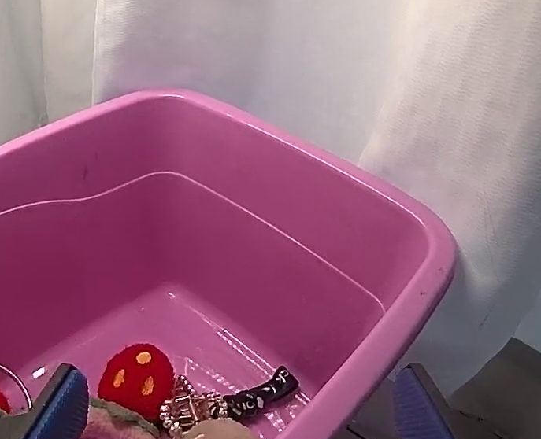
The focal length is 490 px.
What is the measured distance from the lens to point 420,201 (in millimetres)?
259

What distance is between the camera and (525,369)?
1.089 feet

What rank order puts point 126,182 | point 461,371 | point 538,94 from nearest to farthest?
point 538,94 < point 461,371 < point 126,182

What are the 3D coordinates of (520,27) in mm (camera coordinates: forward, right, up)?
(169, 102, 79)

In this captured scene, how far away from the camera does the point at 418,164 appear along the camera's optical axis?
0.252m

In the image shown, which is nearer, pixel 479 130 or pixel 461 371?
pixel 479 130

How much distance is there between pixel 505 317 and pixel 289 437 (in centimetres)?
16.1

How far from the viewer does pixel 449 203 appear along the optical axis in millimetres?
240

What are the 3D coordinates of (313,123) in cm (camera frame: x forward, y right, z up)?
(35.2, 3.2, 7.0)

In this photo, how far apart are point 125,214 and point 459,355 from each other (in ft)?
0.853

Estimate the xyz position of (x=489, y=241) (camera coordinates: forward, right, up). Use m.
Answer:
(0.227, 0.110, -0.010)

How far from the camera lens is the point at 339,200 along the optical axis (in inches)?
11.33

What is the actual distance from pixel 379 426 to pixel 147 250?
23.9 cm

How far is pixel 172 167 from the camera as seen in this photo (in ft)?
1.188

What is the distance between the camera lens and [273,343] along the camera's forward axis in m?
0.374

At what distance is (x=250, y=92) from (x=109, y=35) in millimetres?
115

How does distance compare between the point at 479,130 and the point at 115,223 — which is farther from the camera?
the point at 115,223

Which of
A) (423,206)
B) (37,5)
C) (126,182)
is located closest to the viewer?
(423,206)

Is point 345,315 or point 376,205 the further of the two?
point 345,315

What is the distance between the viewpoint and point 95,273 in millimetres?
362

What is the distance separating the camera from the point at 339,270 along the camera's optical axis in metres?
0.304

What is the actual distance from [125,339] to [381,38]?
0.303 meters

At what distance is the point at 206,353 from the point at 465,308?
21.4 cm
